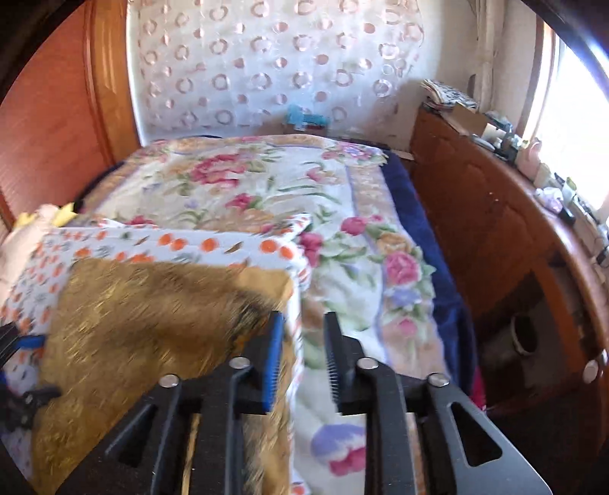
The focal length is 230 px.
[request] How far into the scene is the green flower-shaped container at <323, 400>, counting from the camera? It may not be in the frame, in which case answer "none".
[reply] none
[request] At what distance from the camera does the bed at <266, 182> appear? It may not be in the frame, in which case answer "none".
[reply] 826 mm.
